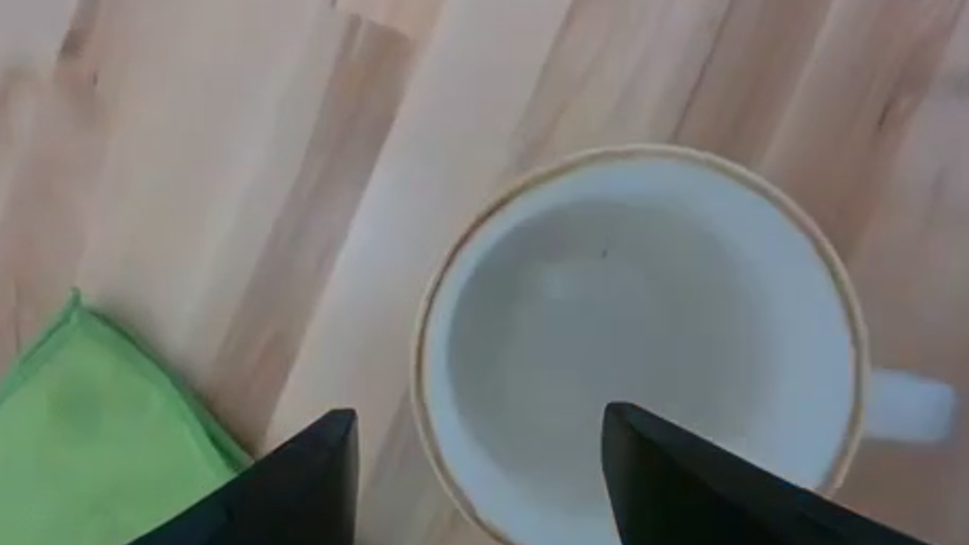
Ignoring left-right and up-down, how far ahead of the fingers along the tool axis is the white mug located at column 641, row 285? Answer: 5.9 inches from the fingertips.
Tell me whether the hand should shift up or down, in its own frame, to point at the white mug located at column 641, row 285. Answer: Move the gripper down.
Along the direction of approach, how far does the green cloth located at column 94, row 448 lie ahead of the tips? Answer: Roughly 5.1 inches.
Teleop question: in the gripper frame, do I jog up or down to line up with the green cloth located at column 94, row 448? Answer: It's down in the gripper's frame.
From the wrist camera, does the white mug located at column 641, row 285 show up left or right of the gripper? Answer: From what I can see, right.
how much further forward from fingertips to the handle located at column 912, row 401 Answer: About 5.1 inches along the axis.
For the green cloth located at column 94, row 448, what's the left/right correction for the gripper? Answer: From here, 5.2 inches to the left.
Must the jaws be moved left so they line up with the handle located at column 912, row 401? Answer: no
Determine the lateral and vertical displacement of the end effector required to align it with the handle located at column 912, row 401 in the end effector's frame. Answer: You'd move 6.9 inches to the right and 2.4 inches down.
